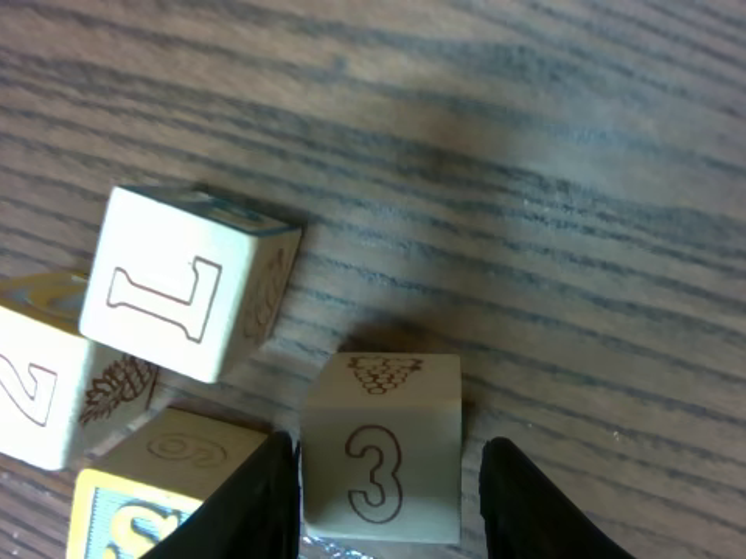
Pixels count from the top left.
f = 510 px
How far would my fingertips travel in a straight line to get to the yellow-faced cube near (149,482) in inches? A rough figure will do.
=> about 2 in
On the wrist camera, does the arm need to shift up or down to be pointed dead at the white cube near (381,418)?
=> up
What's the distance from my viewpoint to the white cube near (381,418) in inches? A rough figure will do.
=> about 4 in
